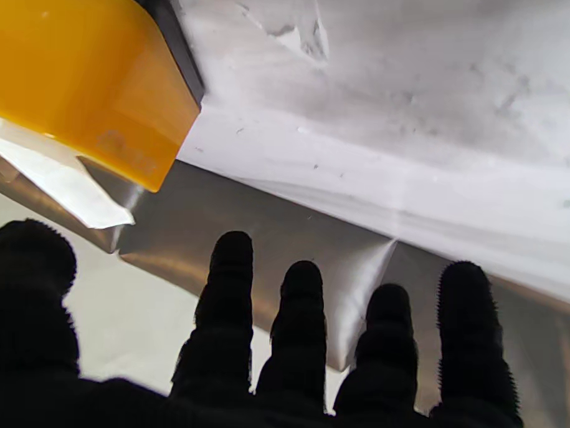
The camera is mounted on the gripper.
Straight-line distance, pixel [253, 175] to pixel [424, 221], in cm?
Roughly 20.9 cm
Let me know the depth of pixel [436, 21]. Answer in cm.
Roughly 10.6 cm
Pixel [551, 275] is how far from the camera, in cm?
Roughly 33.1 cm
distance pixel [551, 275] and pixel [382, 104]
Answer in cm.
Roughly 29.4 cm
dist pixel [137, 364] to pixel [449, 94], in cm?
Roughly 51.0 cm
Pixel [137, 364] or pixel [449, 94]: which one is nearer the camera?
Pixel [449, 94]
